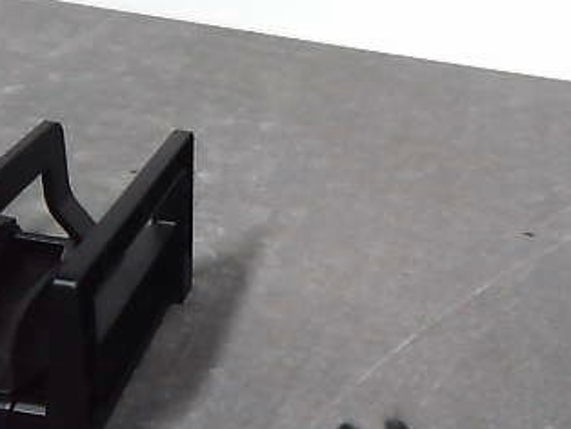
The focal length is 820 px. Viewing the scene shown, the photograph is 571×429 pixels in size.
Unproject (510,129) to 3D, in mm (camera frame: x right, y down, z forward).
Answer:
(163, -62, 588)

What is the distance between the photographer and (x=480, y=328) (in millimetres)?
368

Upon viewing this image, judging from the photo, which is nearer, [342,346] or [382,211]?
[342,346]

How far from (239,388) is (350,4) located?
1.526 feet

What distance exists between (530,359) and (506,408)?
3.7cm

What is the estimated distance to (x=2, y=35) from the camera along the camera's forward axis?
2.169 feet

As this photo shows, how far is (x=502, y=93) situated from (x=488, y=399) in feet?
1.260

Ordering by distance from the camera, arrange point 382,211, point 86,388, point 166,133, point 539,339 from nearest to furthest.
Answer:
point 86,388, point 539,339, point 382,211, point 166,133

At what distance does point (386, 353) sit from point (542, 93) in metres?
0.393

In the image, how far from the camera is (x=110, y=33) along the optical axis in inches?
27.21

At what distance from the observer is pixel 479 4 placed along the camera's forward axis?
2.256 feet

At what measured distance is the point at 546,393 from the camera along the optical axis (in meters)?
0.330

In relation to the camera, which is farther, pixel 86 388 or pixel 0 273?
pixel 0 273

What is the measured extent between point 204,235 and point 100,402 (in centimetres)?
15.6

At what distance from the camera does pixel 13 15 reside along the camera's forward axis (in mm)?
705

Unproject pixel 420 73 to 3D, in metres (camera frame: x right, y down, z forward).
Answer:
(0.113, -0.118, 0.683)

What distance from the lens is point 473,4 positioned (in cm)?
68.9

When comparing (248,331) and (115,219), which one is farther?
(248,331)

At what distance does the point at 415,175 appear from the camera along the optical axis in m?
0.508

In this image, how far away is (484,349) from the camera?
354 millimetres

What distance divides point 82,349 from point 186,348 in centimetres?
9.3

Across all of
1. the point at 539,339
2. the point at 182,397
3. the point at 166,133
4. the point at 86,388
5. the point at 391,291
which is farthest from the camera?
the point at 166,133

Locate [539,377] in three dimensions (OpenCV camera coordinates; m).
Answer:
(0.108, 0.070, 0.340)
